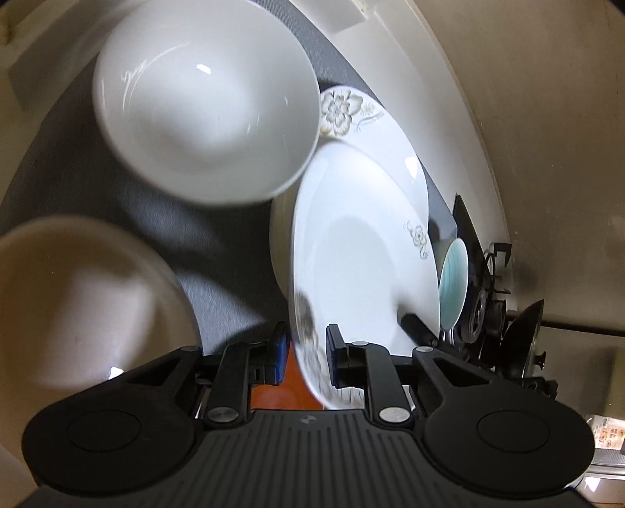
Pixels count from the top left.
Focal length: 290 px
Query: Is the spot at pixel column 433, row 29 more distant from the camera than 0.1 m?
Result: Yes.
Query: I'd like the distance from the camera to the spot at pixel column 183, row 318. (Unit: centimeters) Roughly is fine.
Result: That's 15 cm.
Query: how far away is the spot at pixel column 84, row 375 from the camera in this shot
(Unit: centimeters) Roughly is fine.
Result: I'd say 11 cm.
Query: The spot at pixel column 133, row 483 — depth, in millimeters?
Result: It's 35 mm away.
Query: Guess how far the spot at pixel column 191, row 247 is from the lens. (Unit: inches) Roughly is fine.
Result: Around 6 in.
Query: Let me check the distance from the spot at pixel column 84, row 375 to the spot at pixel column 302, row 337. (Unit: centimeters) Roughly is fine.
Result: My estimate is 12 cm.
